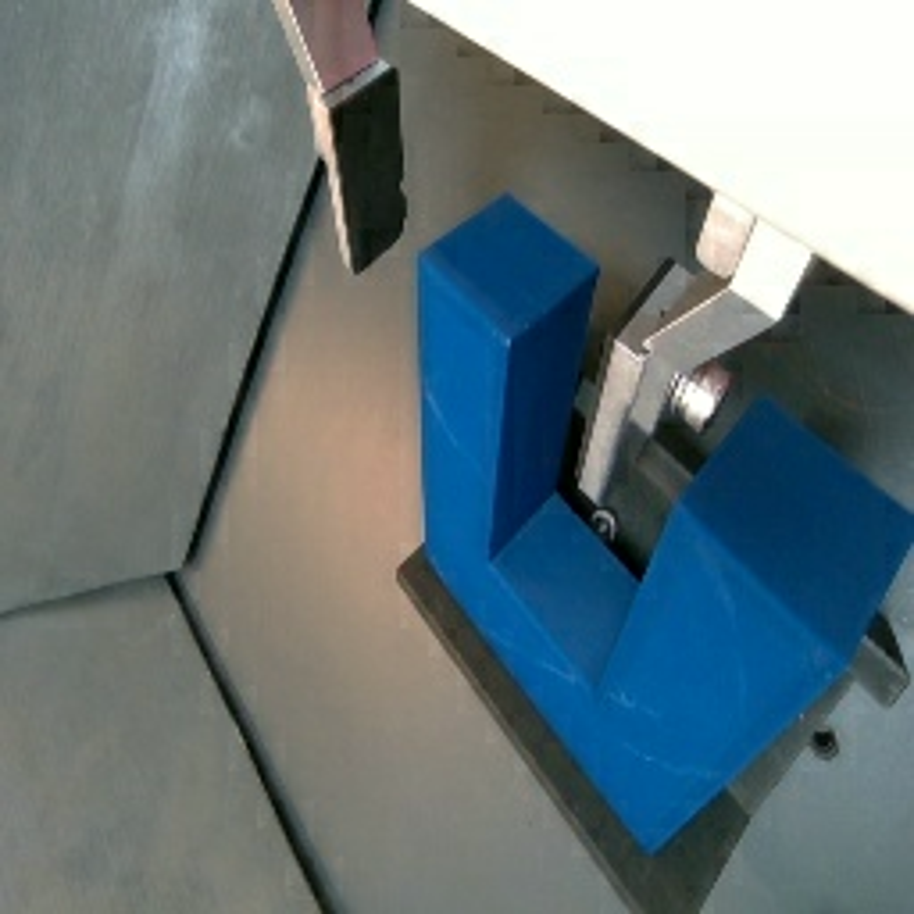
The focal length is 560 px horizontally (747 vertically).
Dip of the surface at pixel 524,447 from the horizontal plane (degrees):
89
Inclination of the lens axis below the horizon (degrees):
56
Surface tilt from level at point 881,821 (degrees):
0
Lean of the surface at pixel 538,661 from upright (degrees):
50
